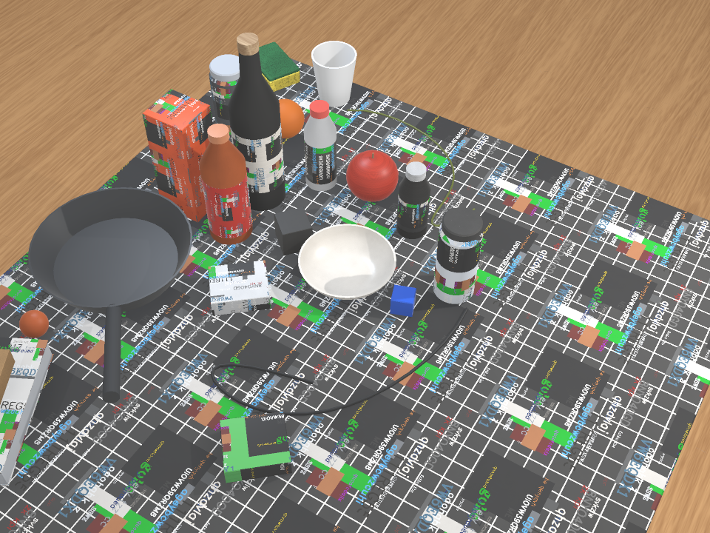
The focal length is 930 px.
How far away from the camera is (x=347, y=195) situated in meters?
1.52

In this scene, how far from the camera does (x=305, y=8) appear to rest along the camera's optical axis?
331.0 centimetres

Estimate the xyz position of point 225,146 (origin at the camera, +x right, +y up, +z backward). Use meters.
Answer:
(-0.183, 0.170, -1.325)

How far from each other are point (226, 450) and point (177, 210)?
0.42 metres

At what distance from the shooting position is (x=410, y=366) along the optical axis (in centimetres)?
130.0

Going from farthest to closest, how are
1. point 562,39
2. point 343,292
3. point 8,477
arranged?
point 562,39, point 343,292, point 8,477

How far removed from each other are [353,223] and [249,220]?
0.16 meters

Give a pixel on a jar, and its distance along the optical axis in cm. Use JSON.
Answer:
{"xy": [458, 255], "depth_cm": 128.4}

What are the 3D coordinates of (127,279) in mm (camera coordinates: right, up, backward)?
(-339, -19, -1393)

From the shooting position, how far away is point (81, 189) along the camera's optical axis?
2708mm

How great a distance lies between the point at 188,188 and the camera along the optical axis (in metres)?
1.42

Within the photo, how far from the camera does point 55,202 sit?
267.2 cm

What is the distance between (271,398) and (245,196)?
316mm

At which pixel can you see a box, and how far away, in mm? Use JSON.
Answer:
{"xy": [239, 288], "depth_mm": 1351}

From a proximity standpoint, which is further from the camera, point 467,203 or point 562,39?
point 562,39

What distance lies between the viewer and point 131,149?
111.00 inches

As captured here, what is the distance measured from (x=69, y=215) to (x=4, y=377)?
0.31 metres

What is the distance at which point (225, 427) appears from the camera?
3.940 ft

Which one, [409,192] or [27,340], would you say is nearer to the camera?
[27,340]
